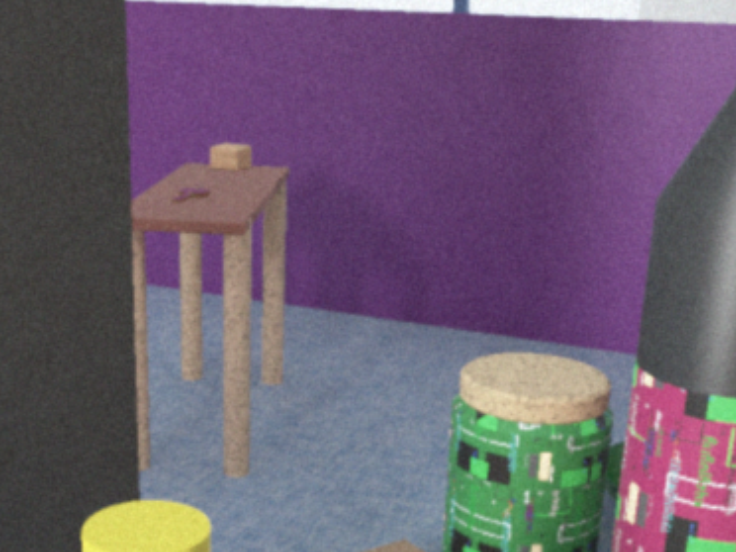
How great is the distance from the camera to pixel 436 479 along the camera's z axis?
2.553 ft

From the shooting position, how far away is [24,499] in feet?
1.155

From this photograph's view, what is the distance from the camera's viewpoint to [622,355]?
1087 millimetres

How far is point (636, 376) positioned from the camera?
541 millimetres

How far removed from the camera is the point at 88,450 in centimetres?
37.7

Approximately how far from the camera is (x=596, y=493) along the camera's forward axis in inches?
24.02

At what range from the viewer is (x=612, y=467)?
0.743m

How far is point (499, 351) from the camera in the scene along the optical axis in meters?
1.083

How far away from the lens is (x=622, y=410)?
3.062 feet
